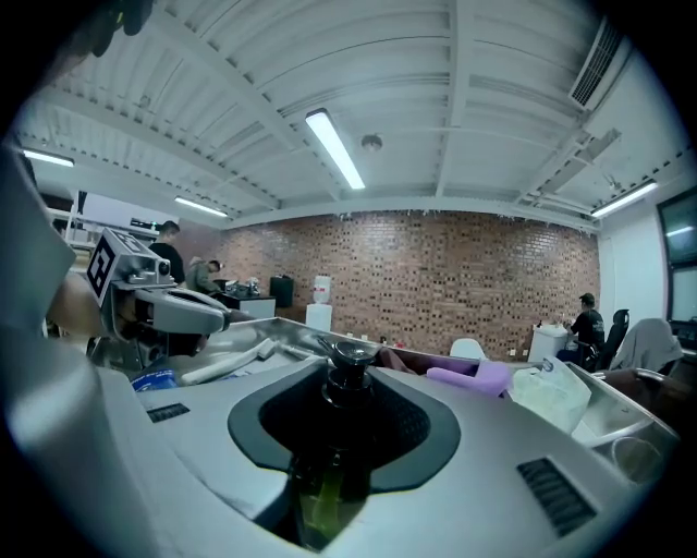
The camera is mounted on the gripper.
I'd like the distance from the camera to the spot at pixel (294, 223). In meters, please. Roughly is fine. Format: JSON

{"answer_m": 4.10}

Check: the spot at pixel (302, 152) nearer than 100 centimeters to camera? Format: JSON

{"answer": false}

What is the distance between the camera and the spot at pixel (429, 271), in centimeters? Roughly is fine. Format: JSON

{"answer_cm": 290}

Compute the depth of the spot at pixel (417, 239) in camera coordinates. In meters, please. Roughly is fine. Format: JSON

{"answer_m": 2.99}

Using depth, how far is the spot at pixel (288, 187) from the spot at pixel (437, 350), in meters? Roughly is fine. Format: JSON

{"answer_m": 4.94}

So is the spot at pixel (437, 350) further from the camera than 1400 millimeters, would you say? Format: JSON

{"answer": true}

